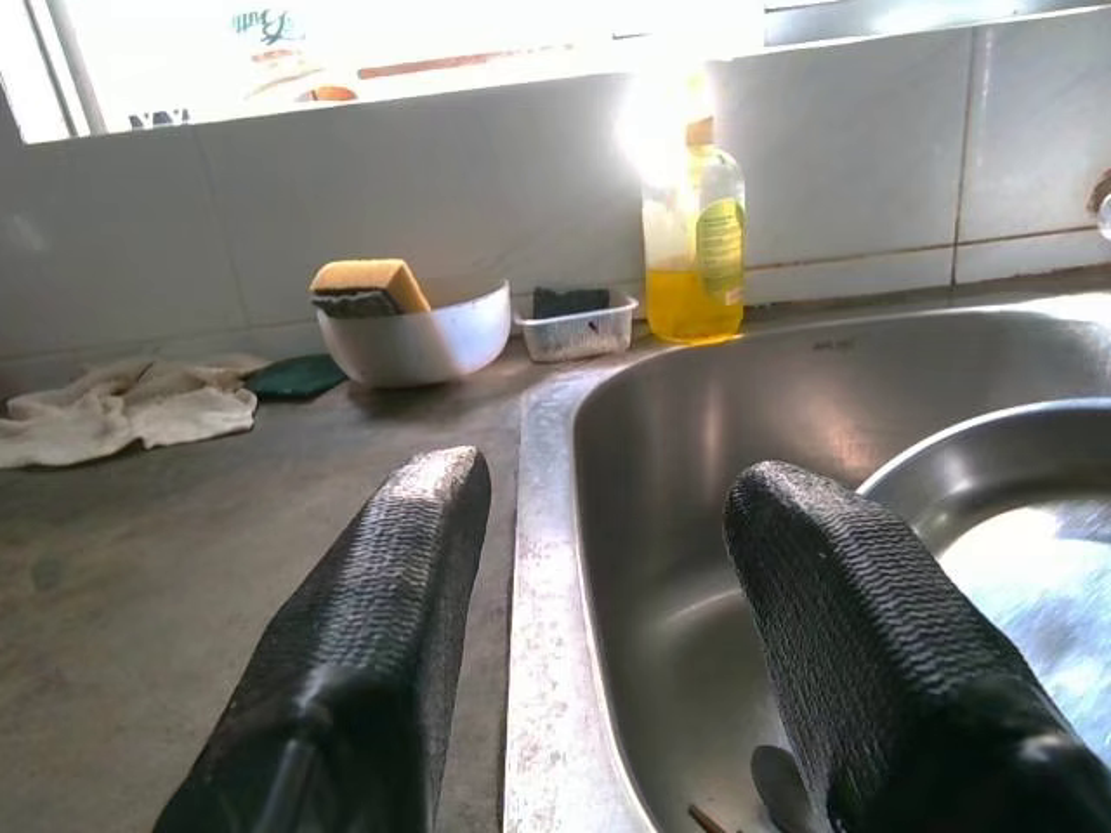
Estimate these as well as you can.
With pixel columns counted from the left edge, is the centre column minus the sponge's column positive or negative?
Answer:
positive
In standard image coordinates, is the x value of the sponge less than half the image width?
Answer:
yes
